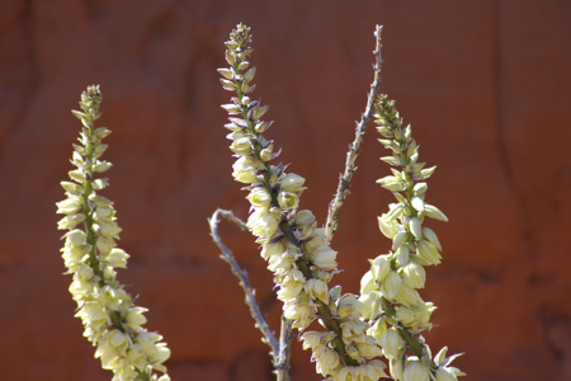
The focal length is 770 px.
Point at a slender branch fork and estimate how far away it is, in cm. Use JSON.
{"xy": [353, 147], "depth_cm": 129.4}
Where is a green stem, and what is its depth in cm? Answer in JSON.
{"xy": [291, 238], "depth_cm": 114.6}
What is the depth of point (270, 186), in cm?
114.1
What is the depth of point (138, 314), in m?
1.35
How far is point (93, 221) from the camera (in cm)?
130.6
